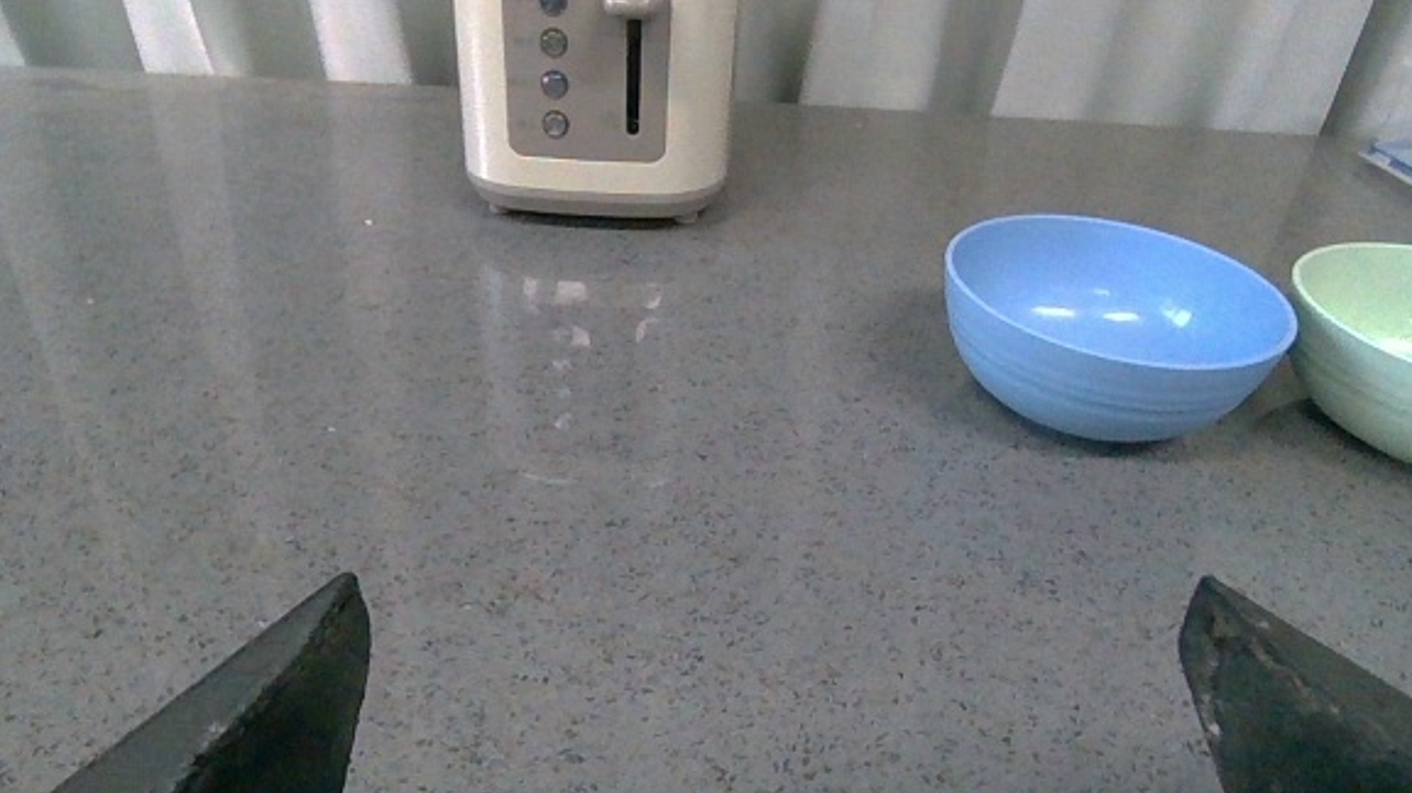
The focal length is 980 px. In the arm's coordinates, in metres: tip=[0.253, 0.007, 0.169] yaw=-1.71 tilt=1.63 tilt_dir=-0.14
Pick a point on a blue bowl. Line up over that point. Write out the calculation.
Blue bowl: pixel (1107, 329)
Where the gripper would land: below the picture
Offset right in the picture ~ 0.191 m
Offset up in the picture ~ 0.327 m
Picture right, in the arm's axes = (cos(yaw), sin(yaw)) = (cos(-1.71), sin(-1.71)) = (-0.139, -0.990)
Picture up, in the arm's axes = (-sin(yaw), cos(yaw)) = (0.990, -0.139)
Move = offset right * picture right + offset up * picture up = 0.191 * (-0.139, -0.990) + 0.327 * (0.990, -0.139) = (0.297, -0.235) m
New position = tip + move = (0.253, 0.007) + (0.297, -0.235) = (0.550, -0.228) m
Distance to move = sqrt(0.297**2 + (-0.235)**2) = 0.379 m
Lined up before the move (within 0.02 m)? 0.379 >= 0.02, so no
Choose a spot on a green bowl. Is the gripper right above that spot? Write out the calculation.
Green bowl: pixel (1374, 356)
Where the gripper would land: below the picture
Offset right in the picture ~ 0.255 m
Offset up in the picture ~ 0.249 m
Picture right, in the arm's axes = (cos(yaw), sin(yaw)) = (cos(-1.71), sin(-1.71)) = (-0.139, -0.990)
Picture up, in the arm's axes = (-sin(yaw), cos(yaw)) = (0.990, -0.139)
Move = offset right * picture right + offset up * picture up = 0.255 * (-0.139, -0.990) + 0.249 * (0.990, -0.139) = (0.211, -0.287) m
New position = tip + move = (0.253, 0.007) + (0.211, -0.287) = (0.464, -0.280) m
Distance to move = sqrt(0.211**2 + (-0.287)**2) = 0.356 m
Lined up (within 0.02 m)? 0.356 >= 0.02, so no
